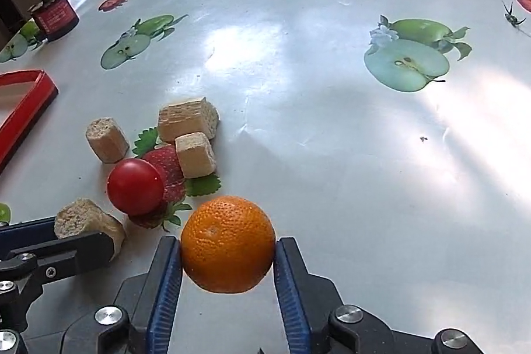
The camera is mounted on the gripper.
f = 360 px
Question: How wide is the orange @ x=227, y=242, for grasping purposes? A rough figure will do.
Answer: Approximately 3 cm.

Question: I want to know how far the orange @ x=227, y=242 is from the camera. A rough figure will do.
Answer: Approximately 11 cm.

